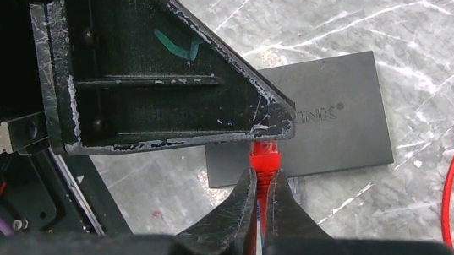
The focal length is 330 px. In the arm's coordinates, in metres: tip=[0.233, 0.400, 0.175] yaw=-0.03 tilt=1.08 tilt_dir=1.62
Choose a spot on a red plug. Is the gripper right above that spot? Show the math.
Red plug: at (265, 157)
Going straight down, the gripper lands at: (296, 190)
Offset right in the picture ≈ 0.001 m
Offset up in the picture ≈ 0.009 m
Picture right, in the arm's axes = (cos(yaw), sin(yaw)) = (cos(-0.03), sin(-0.03)) = (1.000, -0.030)
Picture up, in the arm's axes = (-sin(yaw), cos(yaw)) = (0.030, 1.000)
Move = offset right × picture right + offset up × picture up = 0.001 × (1.000, -0.030) + 0.009 × (0.030, 1.000) = (0.001, 0.009) m
Goal = tip + move = (0.233, 0.400) + (0.001, 0.009) = (0.234, 0.409) m
Length of the move = √(0.001² + 0.009²) = 0.009 m
Lined up (within 0.02 m)? 0.009 < 0.02, so yes
